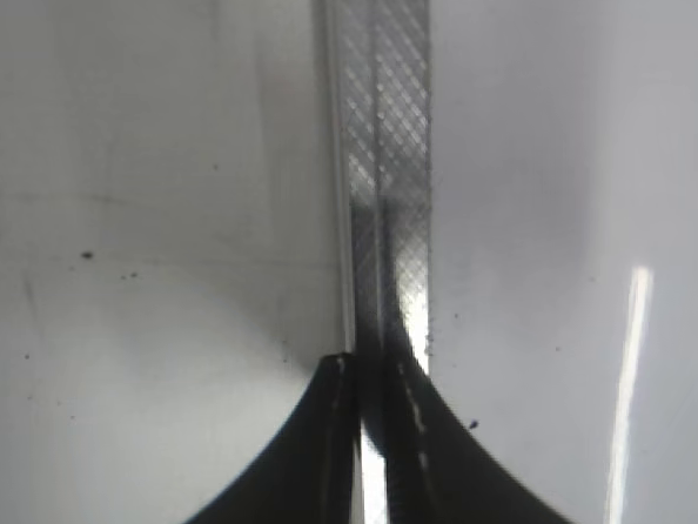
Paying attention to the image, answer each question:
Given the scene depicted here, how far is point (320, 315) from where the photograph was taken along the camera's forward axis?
0.123 meters

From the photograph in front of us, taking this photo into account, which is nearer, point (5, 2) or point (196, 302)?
point (5, 2)

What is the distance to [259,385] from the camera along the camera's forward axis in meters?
0.127

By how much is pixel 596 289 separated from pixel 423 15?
6.7cm

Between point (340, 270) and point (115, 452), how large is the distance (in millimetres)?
64

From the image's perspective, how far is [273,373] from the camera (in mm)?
126

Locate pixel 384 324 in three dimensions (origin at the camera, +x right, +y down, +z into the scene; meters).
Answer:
(0.007, 0.012, 0.115)

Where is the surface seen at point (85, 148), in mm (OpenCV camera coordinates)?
(-48, -20, 105)

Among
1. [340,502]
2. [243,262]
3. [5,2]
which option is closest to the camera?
[340,502]

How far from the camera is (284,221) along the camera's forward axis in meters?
0.115

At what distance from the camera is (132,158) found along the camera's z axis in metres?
0.106

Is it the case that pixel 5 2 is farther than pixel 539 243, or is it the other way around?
pixel 539 243

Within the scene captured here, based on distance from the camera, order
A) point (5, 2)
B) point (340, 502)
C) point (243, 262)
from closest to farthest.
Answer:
point (340, 502)
point (5, 2)
point (243, 262)

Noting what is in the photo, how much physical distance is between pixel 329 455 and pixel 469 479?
0.063ft

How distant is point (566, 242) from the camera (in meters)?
0.119

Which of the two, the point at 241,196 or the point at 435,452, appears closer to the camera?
the point at 435,452

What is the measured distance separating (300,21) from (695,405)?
0.416 ft

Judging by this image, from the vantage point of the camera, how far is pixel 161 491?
134 millimetres

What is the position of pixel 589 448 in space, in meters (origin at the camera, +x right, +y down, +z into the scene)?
(0.057, 0.044, 0.140)

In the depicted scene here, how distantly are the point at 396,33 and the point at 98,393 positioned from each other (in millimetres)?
94

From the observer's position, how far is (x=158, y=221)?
0.366ft

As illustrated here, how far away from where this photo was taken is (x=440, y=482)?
0.075 metres

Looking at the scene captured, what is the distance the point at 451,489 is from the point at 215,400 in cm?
6.9
